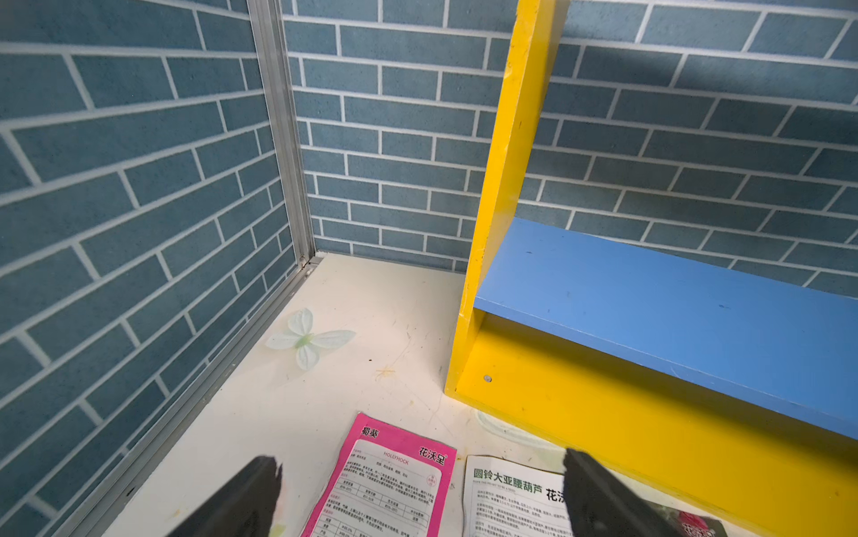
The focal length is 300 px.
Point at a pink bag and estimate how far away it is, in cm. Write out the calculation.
Pixel: (389, 484)
Edges: (331, 475), (442, 516)
Span in the image = √((442 - 331)² + (516 - 475)²) = 118 px
Real span ≈ 10.7 cm
Depth = focal length · real span / span in the image = 300 · 10.7 / 118 = 27.2 cm
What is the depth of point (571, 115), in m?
0.433
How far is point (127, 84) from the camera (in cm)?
28.9
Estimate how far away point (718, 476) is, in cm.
30.3
